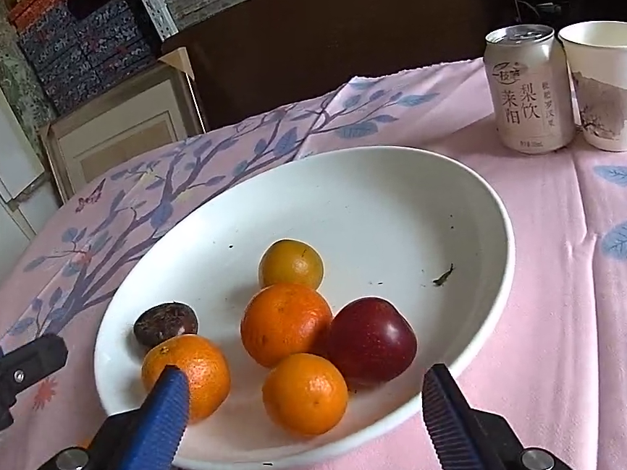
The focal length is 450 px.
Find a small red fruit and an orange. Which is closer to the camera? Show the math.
Small red fruit: pixel (371, 342), depth ≈ 18.2 cm
Orange: pixel (202, 361), depth ≈ 20.6 cm
Compare the depths: 18.2 < 20.6
Closer: small red fruit
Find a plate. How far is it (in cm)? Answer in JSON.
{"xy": [386, 215], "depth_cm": 30.1}
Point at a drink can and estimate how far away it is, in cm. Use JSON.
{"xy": [528, 78], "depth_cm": 26.4}
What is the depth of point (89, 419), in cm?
25.9
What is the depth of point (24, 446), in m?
0.26
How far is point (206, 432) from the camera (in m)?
0.21
